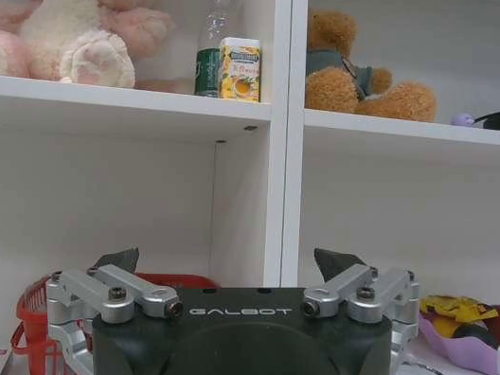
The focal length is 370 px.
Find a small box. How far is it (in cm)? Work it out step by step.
Pixel: (240, 53)
Endpoints: (221, 69), (260, 70)
Apparent span = √((260 − 221)² + (70 − 69)²) = 39 px
Actual span ≈ 4.4 cm
Depth = focal length × actual span ÷ apparent span = 370 × 4.4 ÷ 39 = 41.7 cm
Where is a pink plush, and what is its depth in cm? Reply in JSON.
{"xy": [86, 21], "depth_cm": 45.5}
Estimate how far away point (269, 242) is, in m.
0.384
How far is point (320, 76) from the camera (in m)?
0.426
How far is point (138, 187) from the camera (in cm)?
58.8
